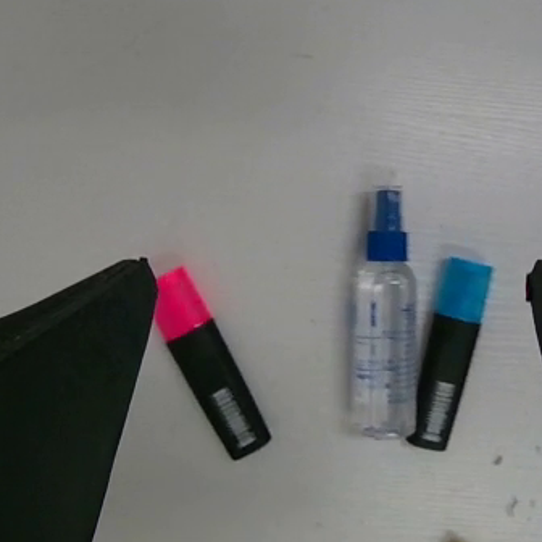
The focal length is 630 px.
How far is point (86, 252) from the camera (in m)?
0.34
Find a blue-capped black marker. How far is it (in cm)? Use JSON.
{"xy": [463, 291], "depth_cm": 34.6}
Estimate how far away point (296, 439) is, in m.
0.34
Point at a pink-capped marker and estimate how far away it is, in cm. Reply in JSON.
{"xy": [184, 316], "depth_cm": 32.6}
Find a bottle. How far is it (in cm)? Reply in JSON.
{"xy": [384, 349], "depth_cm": 33.3}
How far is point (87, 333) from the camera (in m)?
0.12
